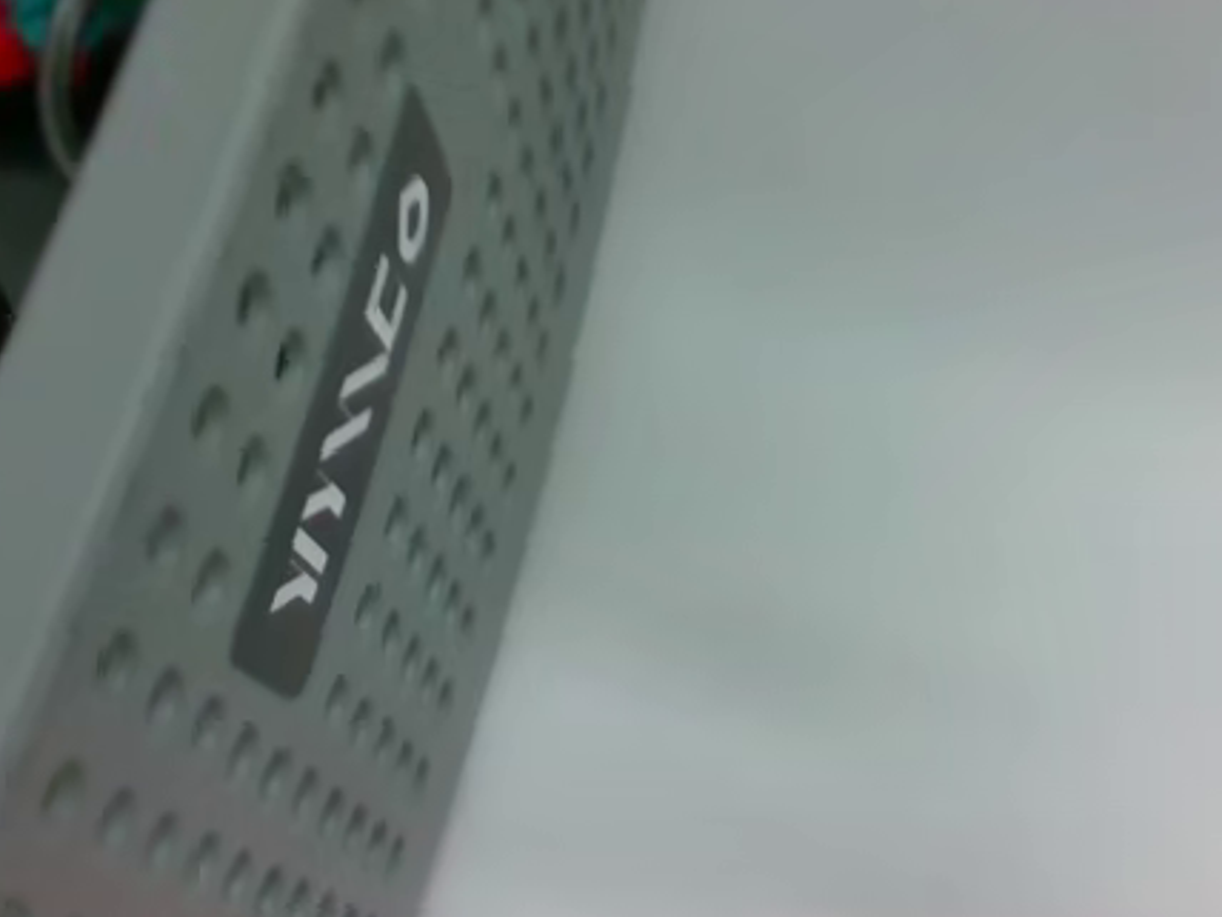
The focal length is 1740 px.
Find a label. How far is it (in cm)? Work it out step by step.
Location: (392, 269)
Opposite edges: (263, 683), (436, 138)
Apparent size = sqrt((436 - 263)**2 + (683 - 138)**2) = 572 px
True size ~ 5.7 cm
Depth = focal length * true size / apparent size = 1740 * 5.7 / 572 = 17.3 cm
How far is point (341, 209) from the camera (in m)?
0.152
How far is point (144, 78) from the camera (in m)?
0.114
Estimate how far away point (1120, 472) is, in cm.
25.7
